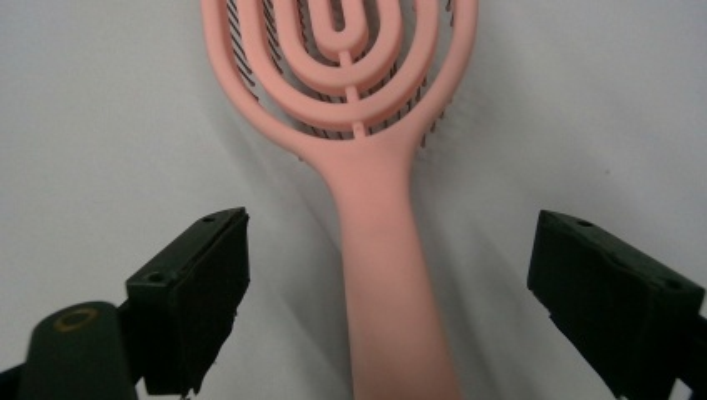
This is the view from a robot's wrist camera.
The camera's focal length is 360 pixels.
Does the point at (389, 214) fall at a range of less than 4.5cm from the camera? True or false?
False

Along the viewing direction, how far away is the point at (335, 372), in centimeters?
Roughly 11.2cm

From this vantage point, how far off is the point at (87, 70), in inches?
Roughly 5.4in

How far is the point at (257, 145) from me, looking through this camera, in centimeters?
Roughly 12.7cm

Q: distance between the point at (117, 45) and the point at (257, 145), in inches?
Roughly 2.8in

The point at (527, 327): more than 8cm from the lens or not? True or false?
True

